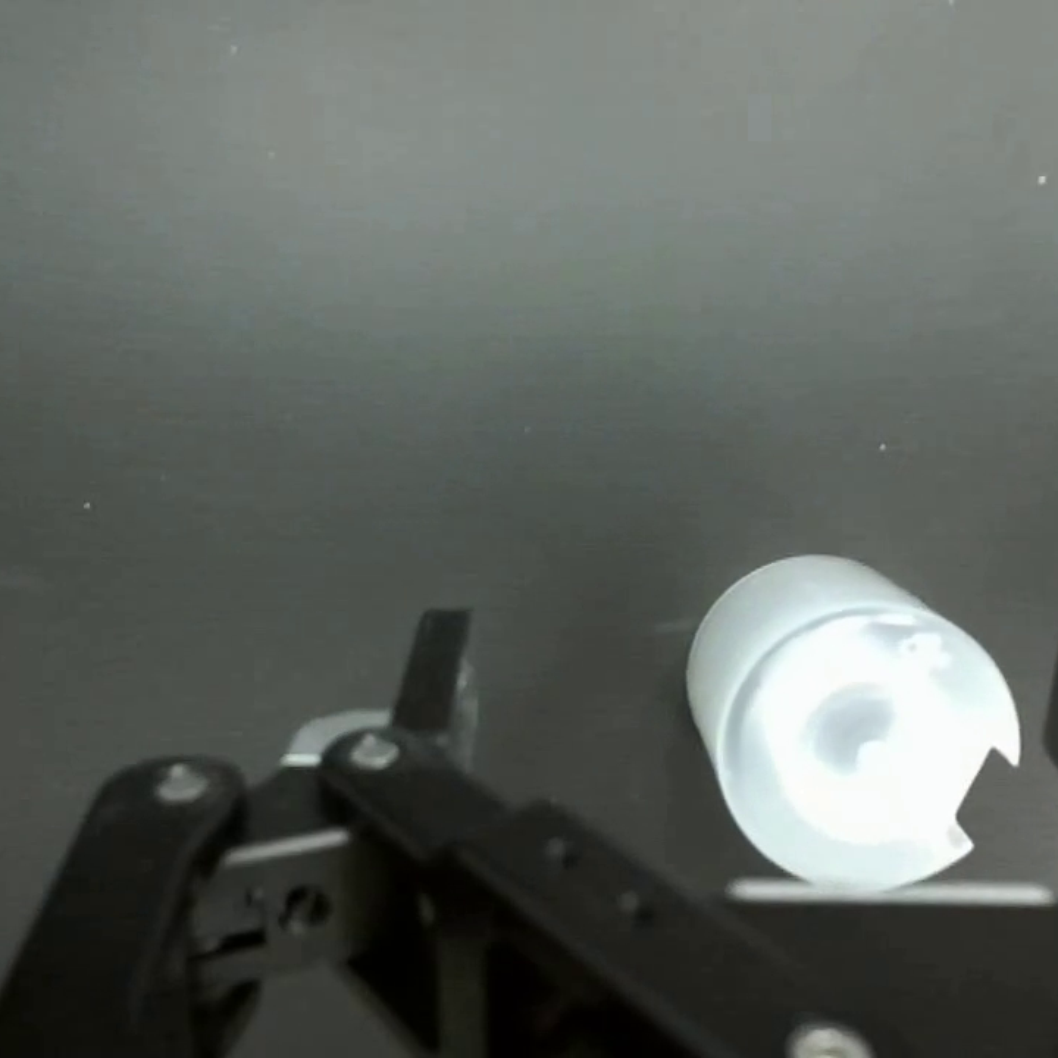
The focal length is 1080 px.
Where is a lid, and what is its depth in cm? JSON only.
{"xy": [801, 644], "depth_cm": 21.2}
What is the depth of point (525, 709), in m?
0.26
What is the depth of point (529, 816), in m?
0.10
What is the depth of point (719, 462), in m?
0.25
